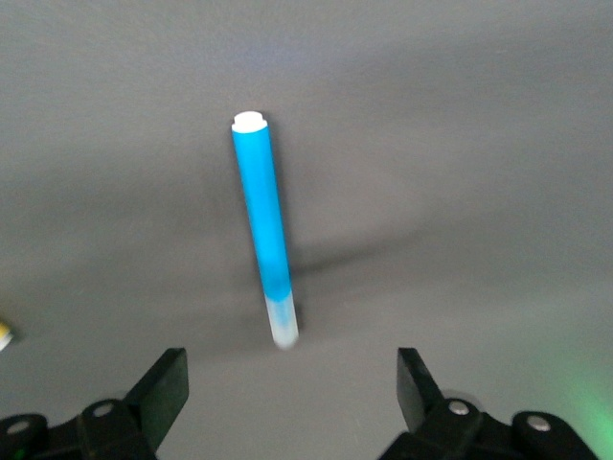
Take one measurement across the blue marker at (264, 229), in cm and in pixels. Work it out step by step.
Physical size ≈ 1.5 cm
Edges: (252, 232), (281, 227)
Apparent size = √((281 − 252)² + (232 − 227)²) = 29 px
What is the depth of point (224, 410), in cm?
26.5
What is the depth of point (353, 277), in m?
0.215
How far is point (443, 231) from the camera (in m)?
0.204
